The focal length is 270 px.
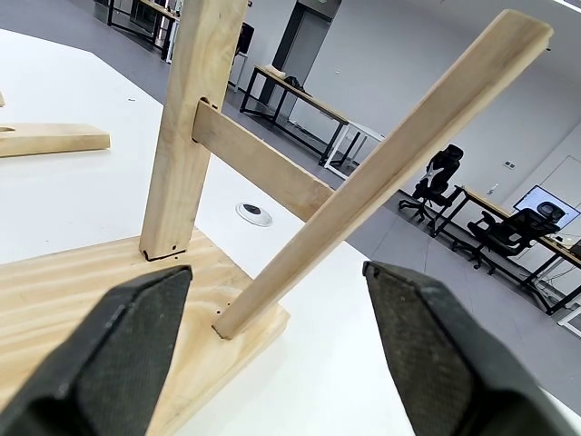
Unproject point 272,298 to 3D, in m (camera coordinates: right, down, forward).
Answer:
(-0.009, 0.036, 0.162)

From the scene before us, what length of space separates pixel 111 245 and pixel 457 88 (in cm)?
23.5

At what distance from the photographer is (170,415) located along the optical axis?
14.2cm

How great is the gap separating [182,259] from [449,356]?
208 mm

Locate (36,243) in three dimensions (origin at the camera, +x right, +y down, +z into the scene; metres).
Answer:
(-0.200, 0.005, 0.219)

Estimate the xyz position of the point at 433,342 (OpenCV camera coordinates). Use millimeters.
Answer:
(33, 24, 62)

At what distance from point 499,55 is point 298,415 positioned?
0.755ft

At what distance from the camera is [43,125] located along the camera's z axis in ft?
1.014

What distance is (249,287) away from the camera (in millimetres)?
167

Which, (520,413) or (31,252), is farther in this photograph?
(31,252)

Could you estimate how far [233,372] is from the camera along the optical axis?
7.00 inches

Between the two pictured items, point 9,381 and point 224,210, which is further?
point 224,210

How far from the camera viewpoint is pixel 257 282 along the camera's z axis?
163mm

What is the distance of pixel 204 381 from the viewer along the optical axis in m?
0.162

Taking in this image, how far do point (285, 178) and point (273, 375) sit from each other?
0.153 metres

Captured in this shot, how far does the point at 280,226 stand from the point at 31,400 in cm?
36.0

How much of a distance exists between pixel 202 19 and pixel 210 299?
0.573ft

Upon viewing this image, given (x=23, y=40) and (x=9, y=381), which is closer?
(x=9, y=381)

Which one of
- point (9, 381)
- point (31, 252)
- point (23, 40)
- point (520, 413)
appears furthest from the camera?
point (23, 40)

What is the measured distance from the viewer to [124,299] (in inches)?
2.57

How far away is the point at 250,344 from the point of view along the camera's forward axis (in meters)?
0.193

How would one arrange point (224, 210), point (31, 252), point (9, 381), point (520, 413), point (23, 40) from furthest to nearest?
1. point (23, 40)
2. point (224, 210)
3. point (31, 252)
4. point (9, 381)
5. point (520, 413)

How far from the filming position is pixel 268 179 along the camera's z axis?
16.5 centimetres
